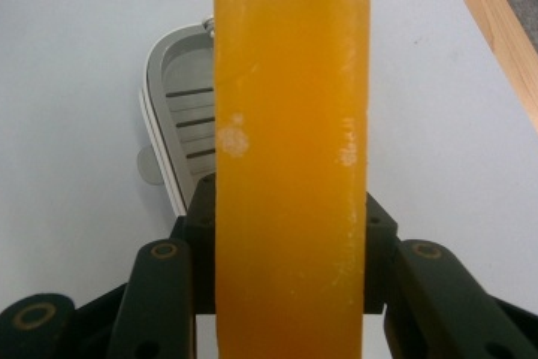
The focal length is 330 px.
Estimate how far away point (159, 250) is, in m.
0.078
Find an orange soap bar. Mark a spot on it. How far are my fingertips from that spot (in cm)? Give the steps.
Where the fingertips would meet: pixel (272, 204), depth ≈ 11.2 cm
Orange soap bar: pixel (290, 42), depth ≈ 6.6 cm
Forward = object depth - fingertip depth = 6.6 - 11.2 = -4.6 cm
Right of the fingertips ≈ 0.0 cm
Down from the fingertips ≈ -3.6 cm
Distance = sqrt(forward^2 + right^2 + down^2) = sqrt((-4.6)^2 + 0.0^2 + (-3.6)^2) = 5.8 cm
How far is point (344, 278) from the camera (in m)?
0.069
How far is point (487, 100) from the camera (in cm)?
22.7
